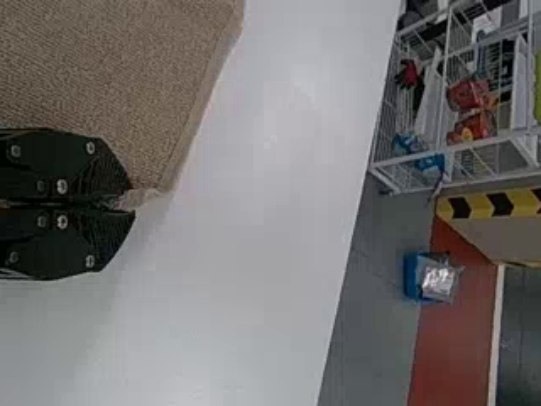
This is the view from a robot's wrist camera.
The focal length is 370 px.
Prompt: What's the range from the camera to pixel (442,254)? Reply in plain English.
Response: Pixel (442,254) lies at roughly 1848 millimetres from the camera.

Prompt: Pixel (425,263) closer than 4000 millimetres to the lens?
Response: yep

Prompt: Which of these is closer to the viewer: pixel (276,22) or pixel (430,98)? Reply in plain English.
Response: In the depth comparison of pixel (276,22) and pixel (430,98), the closer one is pixel (276,22).

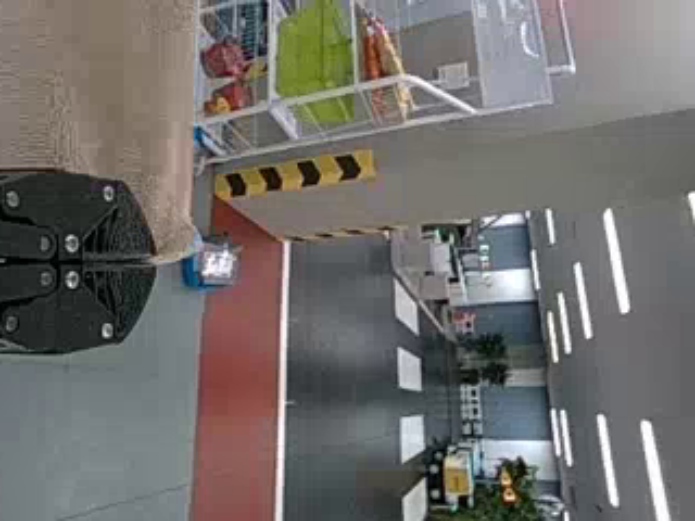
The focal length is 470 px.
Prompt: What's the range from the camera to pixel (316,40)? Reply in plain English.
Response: Pixel (316,40) lies at roughly 1438 millimetres from the camera.

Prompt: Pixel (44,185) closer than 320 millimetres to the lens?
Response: yep

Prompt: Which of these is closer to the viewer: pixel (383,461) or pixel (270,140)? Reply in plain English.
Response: In the depth comparison of pixel (383,461) and pixel (270,140), the closer one is pixel (270,140).

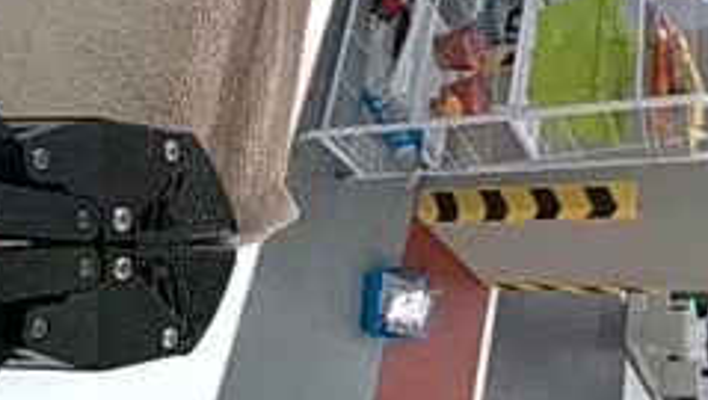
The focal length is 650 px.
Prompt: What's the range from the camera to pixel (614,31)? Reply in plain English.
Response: Pixel (614,31) lies at roughly 1491 millimetres from the camera.

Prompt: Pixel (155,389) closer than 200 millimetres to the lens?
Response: nope

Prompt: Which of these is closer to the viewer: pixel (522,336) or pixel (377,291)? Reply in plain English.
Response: In the depth comparison of pixel (522,336) and pixel (377,291), the closer one is pixel (377,291).

